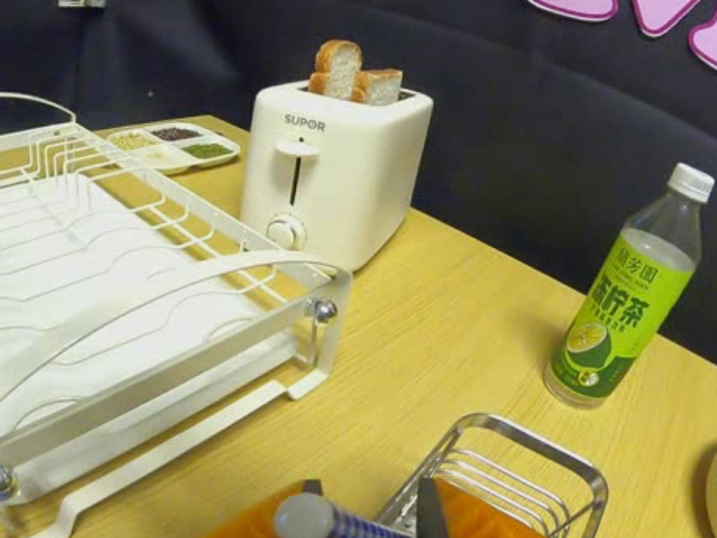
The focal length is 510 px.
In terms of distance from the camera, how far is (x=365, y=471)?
0.27m

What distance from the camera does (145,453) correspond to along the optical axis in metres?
0.24

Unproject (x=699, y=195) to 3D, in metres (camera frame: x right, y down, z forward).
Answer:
(0.217, -0.055, 0.272)

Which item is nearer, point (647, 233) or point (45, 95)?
point (647, 233)

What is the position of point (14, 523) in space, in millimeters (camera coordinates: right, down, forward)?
(-178, 147, 185)

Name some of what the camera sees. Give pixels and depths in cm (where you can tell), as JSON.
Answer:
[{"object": "white toaster", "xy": [332, 173], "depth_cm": 38.1}, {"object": "spoon", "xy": [335, 526], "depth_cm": 9.5}, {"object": "white dish rack", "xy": [67, 306]}, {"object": "small wire basket", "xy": [527, 473]}, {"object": "green-labelled bottle", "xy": [625, 298], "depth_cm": 30.5}]

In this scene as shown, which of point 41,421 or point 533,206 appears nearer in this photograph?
point 41,421

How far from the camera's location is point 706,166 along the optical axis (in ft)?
1.56

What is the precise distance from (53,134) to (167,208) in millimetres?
154

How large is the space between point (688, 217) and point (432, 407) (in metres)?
0.23

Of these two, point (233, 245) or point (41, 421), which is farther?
point (233, 245)

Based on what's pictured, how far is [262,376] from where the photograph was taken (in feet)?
1.07

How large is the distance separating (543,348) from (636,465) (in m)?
0.15

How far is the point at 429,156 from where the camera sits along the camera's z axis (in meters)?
0.66

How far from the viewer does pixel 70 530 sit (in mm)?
191

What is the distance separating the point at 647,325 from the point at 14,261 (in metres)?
0.49

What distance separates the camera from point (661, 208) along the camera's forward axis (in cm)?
29.2

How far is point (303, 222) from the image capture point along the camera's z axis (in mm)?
408
